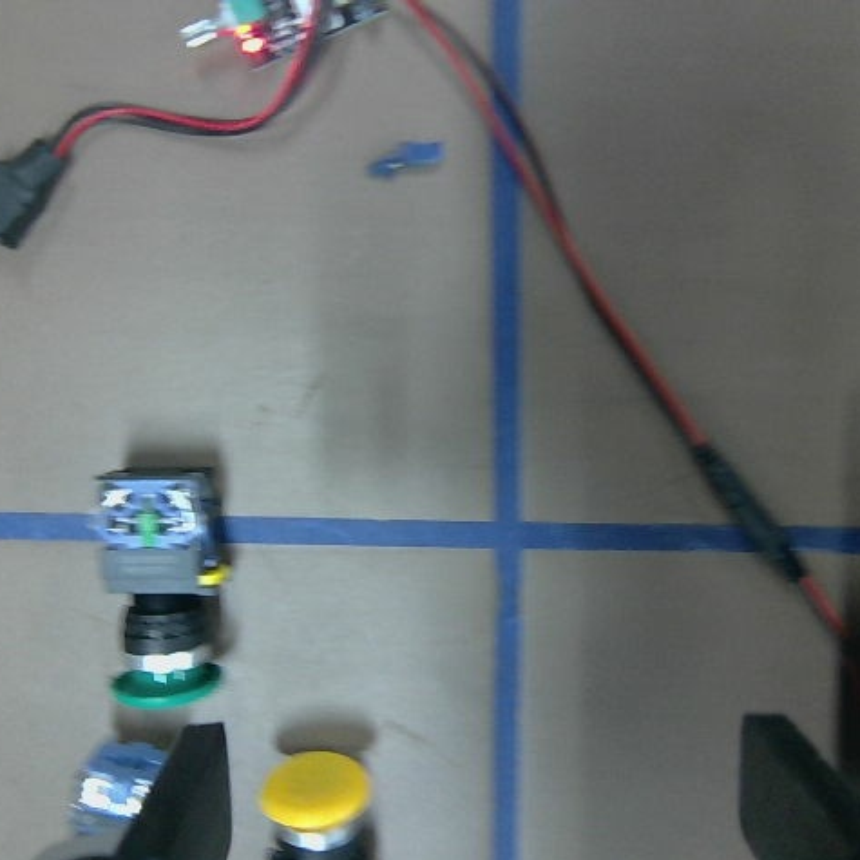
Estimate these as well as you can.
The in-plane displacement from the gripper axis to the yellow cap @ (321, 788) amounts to 0.045 metres left and 0.080 metres down.
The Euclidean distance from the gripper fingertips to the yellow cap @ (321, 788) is 0.155 metres.
